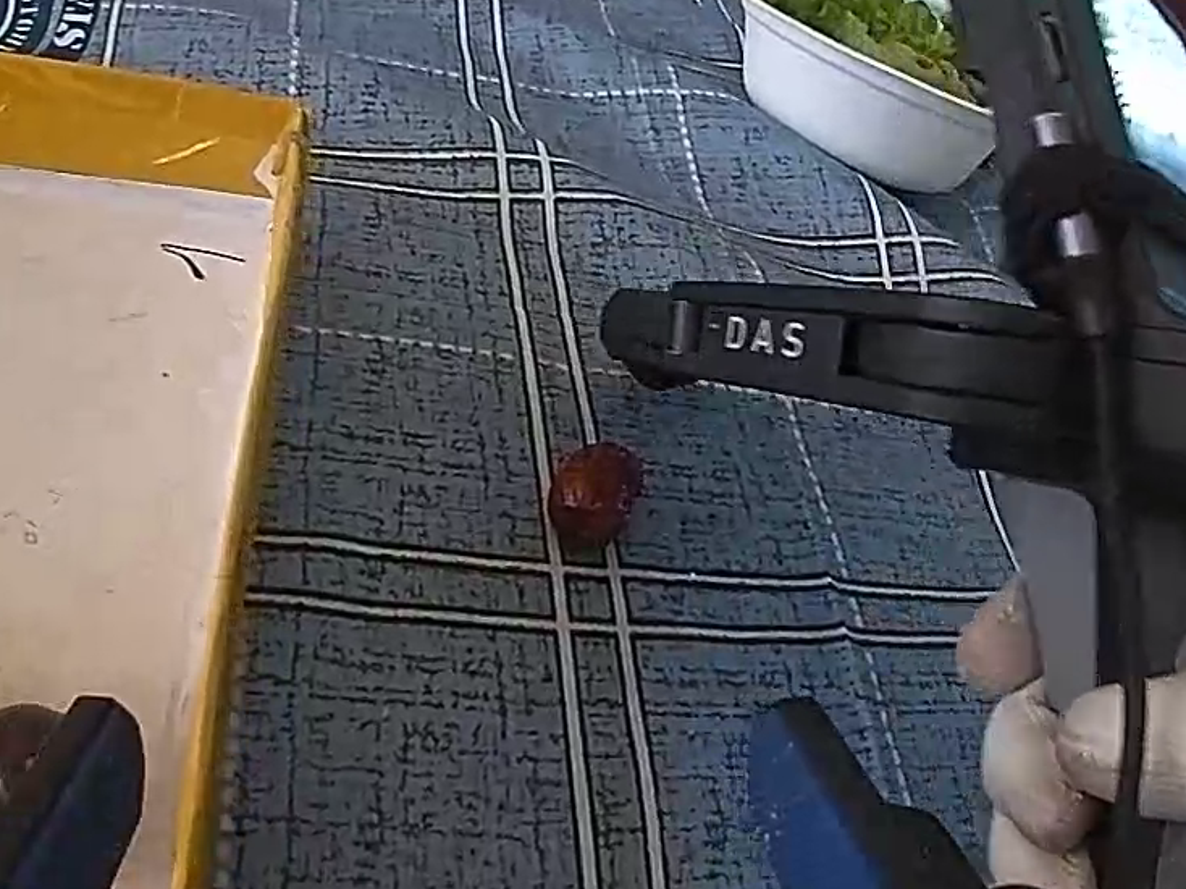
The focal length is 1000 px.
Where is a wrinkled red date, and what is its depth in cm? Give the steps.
Pixel: (592, 498)
Edge pixels: (594, 445), (594, 550)
Size in the image = 550 - 445 = 105 px
Real size ≈ 2.5 cm
Depth = focal length * real size / size in the image = 1000 * 2.5 / 105 = 23.8 cm
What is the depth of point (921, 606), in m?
0.251
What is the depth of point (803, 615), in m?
0.238
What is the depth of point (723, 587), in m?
0.240
